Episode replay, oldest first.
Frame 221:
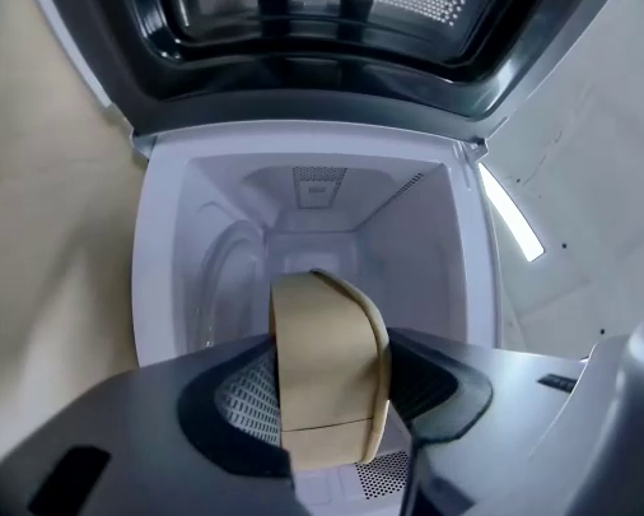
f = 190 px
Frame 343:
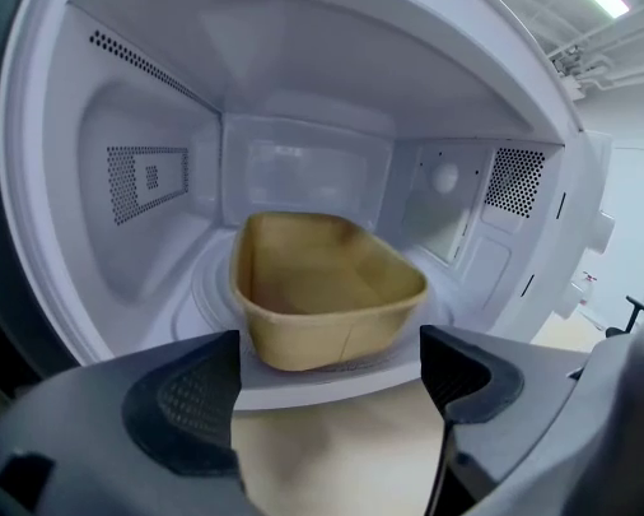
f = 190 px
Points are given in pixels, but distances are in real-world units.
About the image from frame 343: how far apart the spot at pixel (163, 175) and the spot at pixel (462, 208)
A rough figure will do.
0.31 m
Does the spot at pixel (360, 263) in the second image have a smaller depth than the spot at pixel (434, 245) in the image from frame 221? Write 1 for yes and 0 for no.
0
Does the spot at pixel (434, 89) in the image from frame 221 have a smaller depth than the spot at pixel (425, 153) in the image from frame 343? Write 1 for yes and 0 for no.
1
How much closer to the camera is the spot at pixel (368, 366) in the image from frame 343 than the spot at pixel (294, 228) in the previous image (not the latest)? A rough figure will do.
0.23 m
